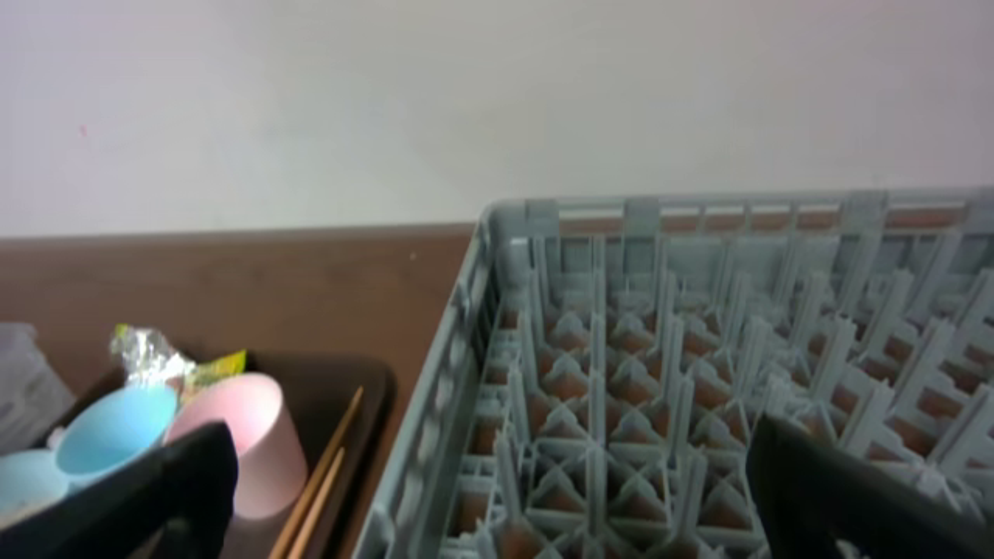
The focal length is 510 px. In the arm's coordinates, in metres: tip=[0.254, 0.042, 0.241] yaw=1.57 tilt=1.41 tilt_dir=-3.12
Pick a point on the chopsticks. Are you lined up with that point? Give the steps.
Chopsticks: pixel (319, 466)
Spot straight below the gripper: below the picture
Offset right in the picture ≈ -0.171 m
Offset up in the picture ≈ 0.179 m
Picture right, in the arm's axes = (cos(yaw), sin(yaw)) = (cos(1.57), sin(1.57)) = (0.001, 1.000)
Picture up, in the arm's axes = (-sin(yaw), cos(yaw)) = (-1.000, 0.001)
Move = offset right · picture right + offset up · picture up = -0.171 · (0.001, 1.000) + 0.179 · (-1.000, 0.001) = (-0.179, -0.171) m
New position = tip + move = (0.254, 0.042) + (-0.179, -0.171) = (0.075, -0.129) m
Length of the move = √((-0.179)² + (-0.171)²) = 0.248 m
Lined up (within 0.02 m)? 0.248 ≥ 0.02, so no
